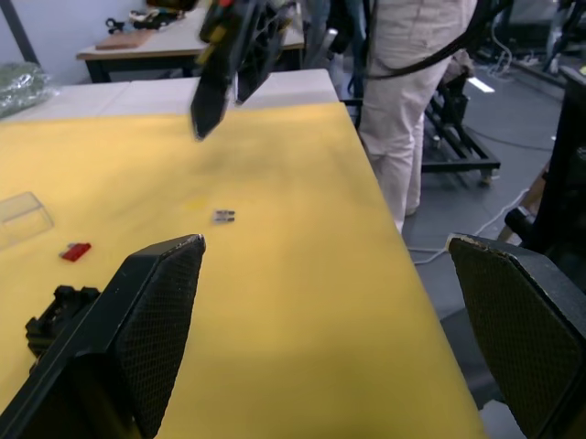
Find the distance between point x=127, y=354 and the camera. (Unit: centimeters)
5.9 centimeters

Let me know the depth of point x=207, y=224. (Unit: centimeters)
29.5 centimeters

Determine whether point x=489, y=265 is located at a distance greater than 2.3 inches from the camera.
yep

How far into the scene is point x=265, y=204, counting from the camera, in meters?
0.314 meters

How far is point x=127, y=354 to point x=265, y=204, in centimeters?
25.7 centimeters

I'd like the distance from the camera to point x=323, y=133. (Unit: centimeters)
43.8 centimeters

